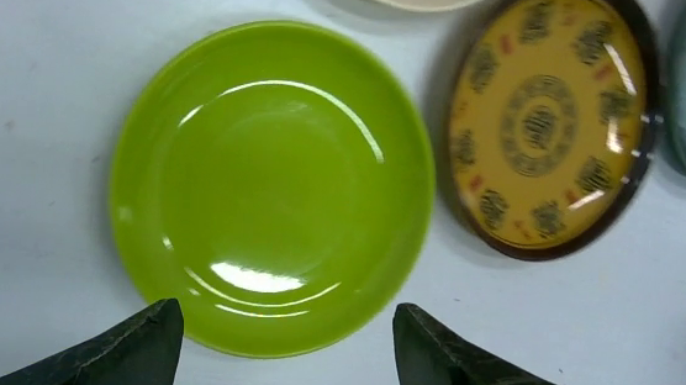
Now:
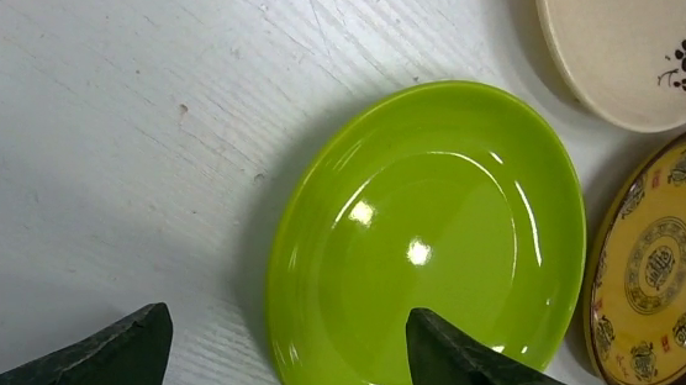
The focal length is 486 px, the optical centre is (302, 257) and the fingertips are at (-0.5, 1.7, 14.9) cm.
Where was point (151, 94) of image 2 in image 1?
out of view
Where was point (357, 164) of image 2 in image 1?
[167, 127]
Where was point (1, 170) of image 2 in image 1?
out of view
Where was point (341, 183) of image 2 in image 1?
[159, 146]
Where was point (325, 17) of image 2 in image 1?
[103, 9]
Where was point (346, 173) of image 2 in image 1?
[159, 137]
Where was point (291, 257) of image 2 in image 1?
[122, 212]
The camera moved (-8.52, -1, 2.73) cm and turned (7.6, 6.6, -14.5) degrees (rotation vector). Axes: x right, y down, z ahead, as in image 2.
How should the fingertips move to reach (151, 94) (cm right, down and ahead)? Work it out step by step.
In image 1: out of view, so can't triangulate
Depth ≈ 15.1 cm
Right of the camera = (x - centre x) * depth / focal length = (151 - 302) * 15.1 / 486 = -4.7 cm
Down from the camera = (y - centre y) * depth / focal length = (94 - 257) * 15.1 / 486 = -5.1 cm
From the fingertips = (right, down, depth) - fingertips = (-4.7, -5.1, 15.1) - (-0.5, 1.7, 14.9) = (-4.2, -6.8, 0.2) cm
Between the fingers? no
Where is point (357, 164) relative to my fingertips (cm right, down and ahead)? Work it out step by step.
In image 1: (167, 127)
Lens distortion: small
Corrected for the turn = (167, 127) rotated by (-7.6, -6.6, 14.5) degrees = (140, 154)
Parallax in x = 140 - 357 = -217 px
Pixels from centre = 140 - 302 = -162 px
Depth = (focal length * move right - pixels from centre * move ahead) / parallax = (486 * (-8.52) - (-162) * 2.73) / (-217) = (-4140.72 - (-442.26)) / (-217) = -3698.46 / (-217) = 17.0 cm
Right of the camera = (x - centre x) * depth / focal length = (357 - 302) * 17.0 / 486 = 1.9 cm
Down from the camera = (y - centre y) * depth / focal length = (164 - 257) * 17.0 / 486 = -3.3 cm
From the fingertips = (right, down, depth) - fingertips = (1.9, -3.3, 17.0) - (-0.5, 1.7, 14.9) = (2.4, -5.0, 2.1) cm
Between the fingers? no
